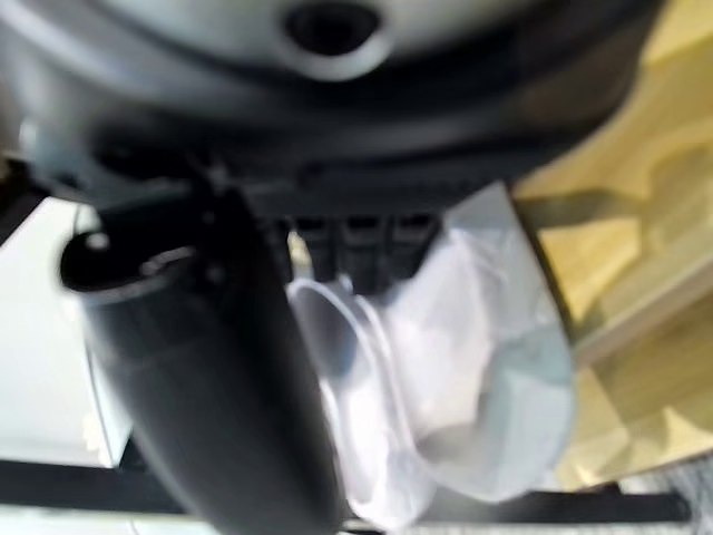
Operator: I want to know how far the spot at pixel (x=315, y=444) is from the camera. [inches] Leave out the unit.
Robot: 3.0
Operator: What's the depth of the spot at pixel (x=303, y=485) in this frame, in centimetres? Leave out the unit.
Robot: 7.5
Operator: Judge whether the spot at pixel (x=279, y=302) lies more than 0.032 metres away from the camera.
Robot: Yes
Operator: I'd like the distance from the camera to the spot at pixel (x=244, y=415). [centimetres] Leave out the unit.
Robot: 6.3
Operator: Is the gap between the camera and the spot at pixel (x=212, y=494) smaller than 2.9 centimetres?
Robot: No
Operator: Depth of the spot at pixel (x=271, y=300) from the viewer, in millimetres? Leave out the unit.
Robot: 66
